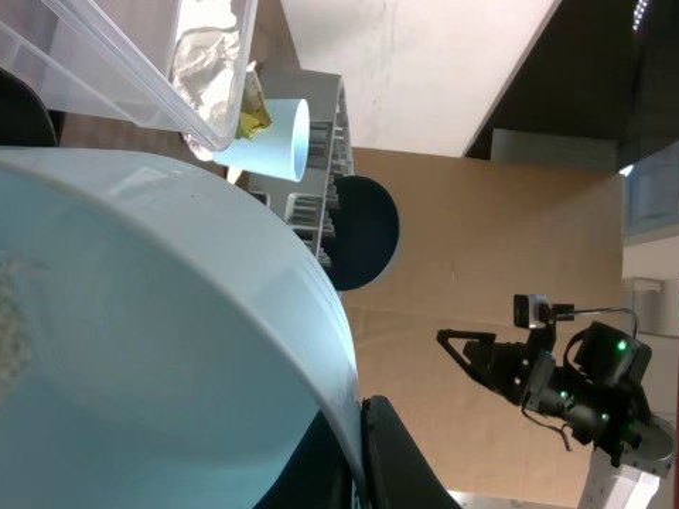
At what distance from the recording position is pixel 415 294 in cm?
112.9

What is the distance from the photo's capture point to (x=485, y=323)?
110.0cm

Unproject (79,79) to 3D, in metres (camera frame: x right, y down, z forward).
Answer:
(-0.082, -0.055, 0.146)

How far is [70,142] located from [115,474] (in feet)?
0.573

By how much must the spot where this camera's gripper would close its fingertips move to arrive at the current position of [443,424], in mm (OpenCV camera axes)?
(246, 371, 988)

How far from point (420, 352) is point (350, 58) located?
0.687 meters

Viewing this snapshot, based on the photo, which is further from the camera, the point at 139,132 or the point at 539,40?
the point at 539,40

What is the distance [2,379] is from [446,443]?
1.086m

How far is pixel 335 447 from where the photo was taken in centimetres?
6.9

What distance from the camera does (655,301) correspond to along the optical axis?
2181 mm

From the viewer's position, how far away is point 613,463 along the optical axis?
519 mm

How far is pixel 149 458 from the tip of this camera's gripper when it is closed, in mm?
93

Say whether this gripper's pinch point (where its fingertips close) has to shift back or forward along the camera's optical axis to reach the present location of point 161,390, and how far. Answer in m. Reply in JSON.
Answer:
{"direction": "forward", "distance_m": 0.057}

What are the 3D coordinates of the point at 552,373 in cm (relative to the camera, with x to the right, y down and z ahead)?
(24.7, 13.9, 52.4)

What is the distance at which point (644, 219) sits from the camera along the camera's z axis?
1599mm

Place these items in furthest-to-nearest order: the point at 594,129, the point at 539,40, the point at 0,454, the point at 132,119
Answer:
1. the point at 594,129
2. the point at 539,40
3. the point at 132,119
4. the point at 0,454

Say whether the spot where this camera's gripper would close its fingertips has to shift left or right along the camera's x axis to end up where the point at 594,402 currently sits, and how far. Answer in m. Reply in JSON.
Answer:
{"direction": "right", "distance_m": 0.297}

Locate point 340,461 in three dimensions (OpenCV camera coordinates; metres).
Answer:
(0.000, 0.030, 0.065)

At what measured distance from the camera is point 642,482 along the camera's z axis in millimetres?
508

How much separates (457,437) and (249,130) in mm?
952

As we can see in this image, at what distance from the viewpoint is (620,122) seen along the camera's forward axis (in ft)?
3.445

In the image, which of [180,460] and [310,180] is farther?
[310,180]

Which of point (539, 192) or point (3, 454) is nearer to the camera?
point (3, 454)

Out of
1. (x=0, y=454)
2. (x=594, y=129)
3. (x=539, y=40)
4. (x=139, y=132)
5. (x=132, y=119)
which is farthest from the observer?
(x=594, y=129)

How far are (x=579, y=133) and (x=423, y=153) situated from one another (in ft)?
1.251

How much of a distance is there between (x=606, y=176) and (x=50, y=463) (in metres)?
1.250

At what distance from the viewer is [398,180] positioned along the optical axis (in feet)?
3.843
